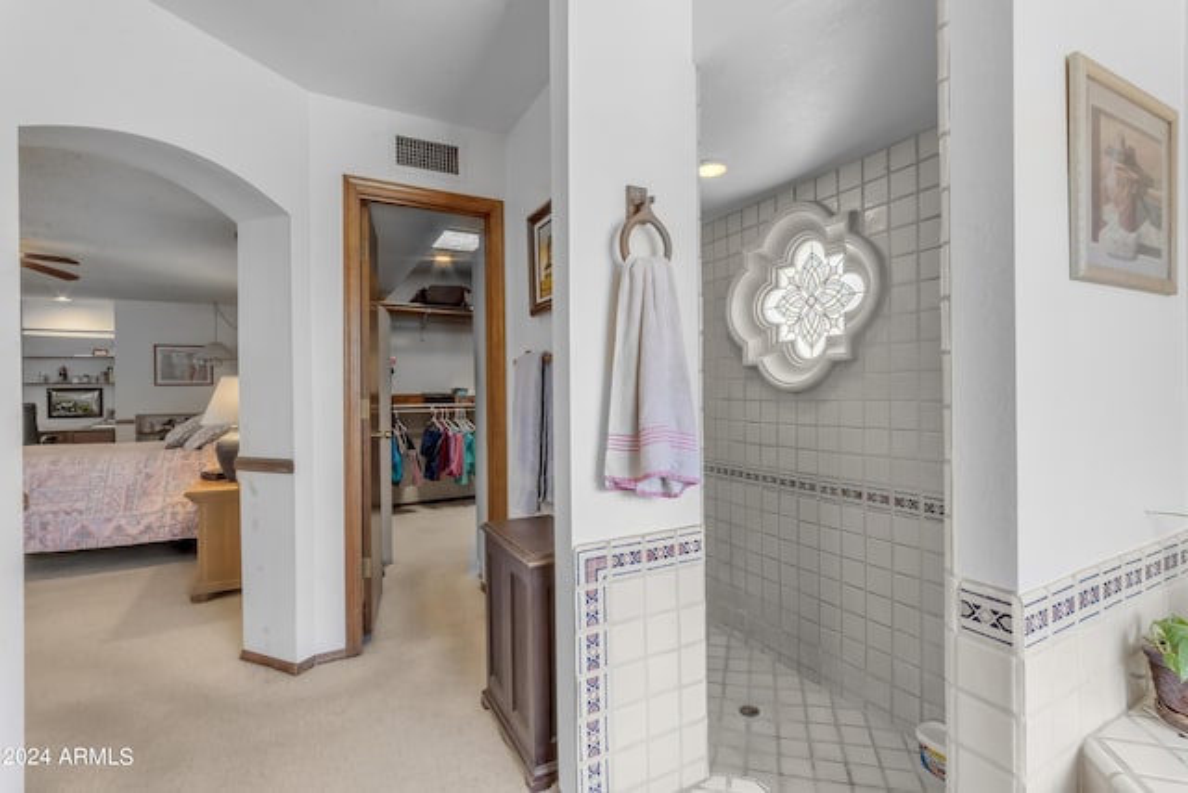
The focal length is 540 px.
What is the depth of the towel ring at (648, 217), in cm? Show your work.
Edge pixels: (627, 185), (627, 258)
True span ≈ 19.4 cm
Span in pixels = 258 - 185 = 73 px
Distance from the camera = focal length · true span / span in pixels = 540 · 19.4 / 73 = 143.5 cm
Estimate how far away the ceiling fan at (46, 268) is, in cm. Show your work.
Edge pixels: (20, 261), (79, 276)
True span ≈ 41.2 cm
Span in pixels = √((79 - 20)² + (276 - 261)²) = 61 px
Distance from the camera = focal length · true span / span in pixels = 540 · 41.2 / 61 = 364.7 cm
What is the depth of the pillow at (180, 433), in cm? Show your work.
Edge pixels: (164, 447), (201, 417)
True span ≈ 36.4 cm
Span in pixels = √((201 - 164)² + (447 - 417)²) = 48 px
Distance from the camera = focal length · true span / span in pixels = 540 · 36.4 / 48 = 409.5 cm
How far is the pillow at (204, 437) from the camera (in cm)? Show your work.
Edge pixels: (185, 449), (226, 425)
True span ≈ 34.5 cm
Span in pixels = √((226 - 185)² + (449 - 425)²) = 48 px
Distance from the camera = focal length · true span / span in pixels = 540 · 34.5 / 48 = 388.1 cm
